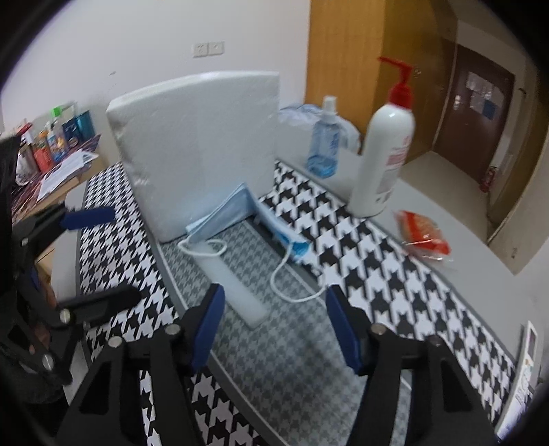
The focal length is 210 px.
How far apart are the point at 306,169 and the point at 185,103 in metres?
0.234

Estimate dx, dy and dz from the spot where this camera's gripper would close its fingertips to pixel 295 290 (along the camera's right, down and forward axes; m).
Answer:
(0.018, 0.016, 0.060)

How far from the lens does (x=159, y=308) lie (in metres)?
0.169

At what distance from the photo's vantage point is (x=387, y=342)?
6.2 cm

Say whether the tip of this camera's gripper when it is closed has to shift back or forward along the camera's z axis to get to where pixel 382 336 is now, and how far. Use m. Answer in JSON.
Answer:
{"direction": "back", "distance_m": 0.063}

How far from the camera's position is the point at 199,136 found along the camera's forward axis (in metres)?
0.170

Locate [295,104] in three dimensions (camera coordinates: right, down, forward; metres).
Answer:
(0.156, -0.981, 1.378)

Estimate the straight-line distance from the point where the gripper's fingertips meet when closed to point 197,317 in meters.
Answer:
0.058

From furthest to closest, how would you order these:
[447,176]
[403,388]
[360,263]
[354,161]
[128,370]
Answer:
[447,176]
[354,161]
[360,263]
[403,388]
[128,370]

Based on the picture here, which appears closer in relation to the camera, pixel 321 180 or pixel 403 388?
pixel 403 388

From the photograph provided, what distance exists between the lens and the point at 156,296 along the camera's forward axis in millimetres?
177

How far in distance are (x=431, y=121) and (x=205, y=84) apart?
306.5 centimetres

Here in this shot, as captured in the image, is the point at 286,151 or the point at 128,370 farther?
the point at 286,151

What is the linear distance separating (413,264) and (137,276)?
0.312 metres

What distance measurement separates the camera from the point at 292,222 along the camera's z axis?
0.820 feet

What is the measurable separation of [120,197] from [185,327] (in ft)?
1.079

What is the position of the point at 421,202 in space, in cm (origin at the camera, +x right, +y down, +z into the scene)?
(24.7, -5.2, 28.9)

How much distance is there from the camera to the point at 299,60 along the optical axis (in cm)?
112.0

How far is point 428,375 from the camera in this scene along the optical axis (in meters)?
0.045

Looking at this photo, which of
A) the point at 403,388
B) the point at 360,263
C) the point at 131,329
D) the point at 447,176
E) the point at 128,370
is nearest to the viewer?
the point at 128,370

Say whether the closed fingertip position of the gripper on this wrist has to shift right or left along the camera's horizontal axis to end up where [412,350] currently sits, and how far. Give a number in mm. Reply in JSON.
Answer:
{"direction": "right", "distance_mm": 53}

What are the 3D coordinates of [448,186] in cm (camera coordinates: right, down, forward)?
(207.4, -56.5, 181.7)

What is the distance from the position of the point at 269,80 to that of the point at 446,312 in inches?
12.25

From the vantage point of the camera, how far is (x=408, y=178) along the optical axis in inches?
71.26

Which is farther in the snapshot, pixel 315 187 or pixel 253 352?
pixel 315 187

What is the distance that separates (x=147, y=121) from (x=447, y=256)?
34.4 centimetres

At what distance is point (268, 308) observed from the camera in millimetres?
177
